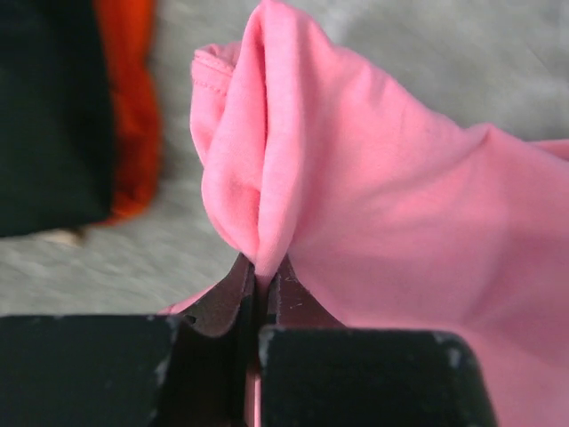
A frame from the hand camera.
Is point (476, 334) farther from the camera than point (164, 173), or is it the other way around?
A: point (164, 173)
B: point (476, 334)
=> A
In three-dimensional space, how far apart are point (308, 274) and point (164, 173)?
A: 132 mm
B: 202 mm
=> A
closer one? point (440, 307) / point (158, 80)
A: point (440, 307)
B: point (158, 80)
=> A
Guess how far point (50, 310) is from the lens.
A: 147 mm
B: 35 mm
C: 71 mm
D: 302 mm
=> D
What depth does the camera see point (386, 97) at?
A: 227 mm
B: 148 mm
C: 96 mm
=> B
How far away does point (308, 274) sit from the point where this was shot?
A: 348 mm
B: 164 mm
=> B
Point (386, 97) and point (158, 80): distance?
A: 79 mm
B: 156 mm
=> B
